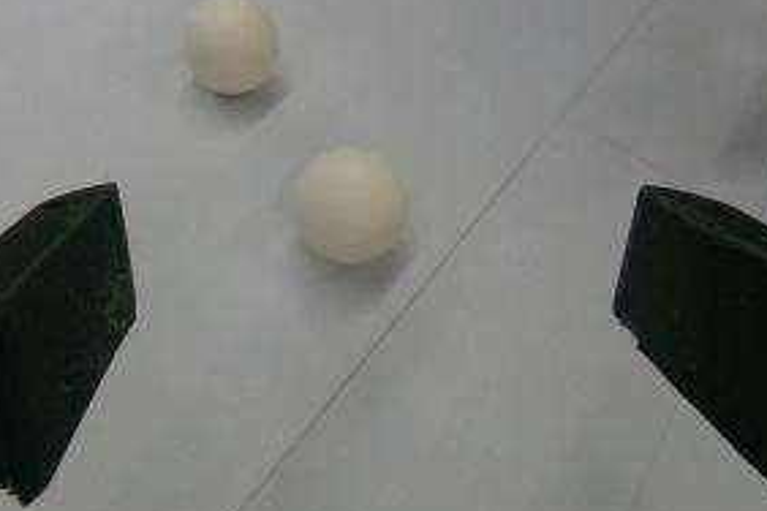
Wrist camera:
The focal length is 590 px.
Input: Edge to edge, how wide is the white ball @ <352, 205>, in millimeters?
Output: Somewhere near 37 mm.
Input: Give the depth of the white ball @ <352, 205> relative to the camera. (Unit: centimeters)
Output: Somewhere near 19.0 cm.
